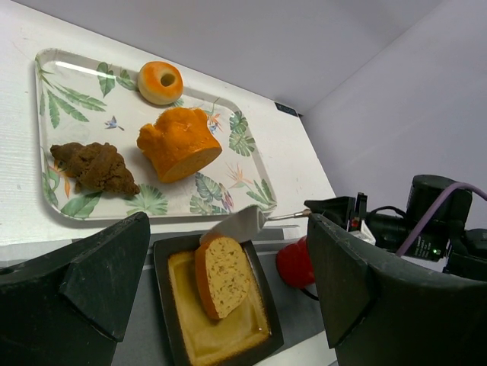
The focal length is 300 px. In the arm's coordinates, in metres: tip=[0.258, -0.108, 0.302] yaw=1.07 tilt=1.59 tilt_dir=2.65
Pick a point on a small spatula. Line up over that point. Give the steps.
Small spatula: pixel (244, 224)
Going straight down, the gripper lands at: (69, 334)
Error right in the image ≈ 0.186 m
Error up in the image ≈ 0.179 m
Image right, in the arm's axes = (cos(yaw), sin(yaw)) = (cos(1.07), sin(1.07)) = (0.480, 0.877)
Image up, in the arm's axes = (-sin(yaw), cos(yaw)) = (-0.877, 0.480)
Move = error right · image right + error up · image up = 0.186 · (0.480, 0.877) + 0.179 · (-0.877, 0.480) = (-0.068, 0.249) m
Target = tip + move = (0.258, -0.108) + (-0.068, 0.249) = (0.190, 0.141) m
Length of the move = √((-0.068)² + 0.249²) = 0.258 m
Lined up before moving (within 0.02 m)? 0.258 ≥ 0.02, so no
